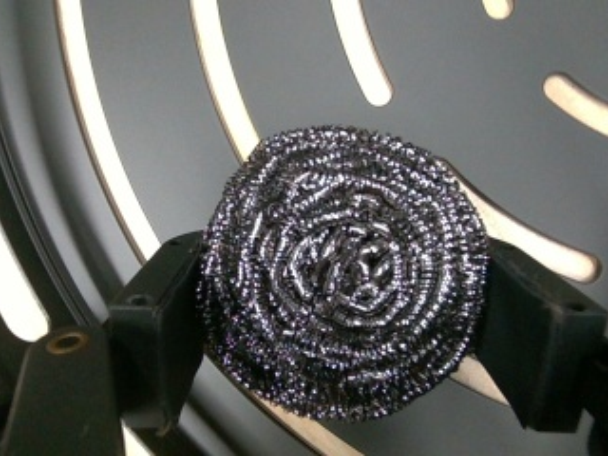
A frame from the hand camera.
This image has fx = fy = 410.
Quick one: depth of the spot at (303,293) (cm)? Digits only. 6.4
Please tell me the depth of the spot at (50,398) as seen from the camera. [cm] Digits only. 5.2
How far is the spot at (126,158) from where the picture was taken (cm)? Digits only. 12.0
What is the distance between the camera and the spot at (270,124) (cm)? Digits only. 11.8
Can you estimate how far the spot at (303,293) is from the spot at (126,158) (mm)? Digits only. 83
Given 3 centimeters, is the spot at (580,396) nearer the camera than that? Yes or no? No
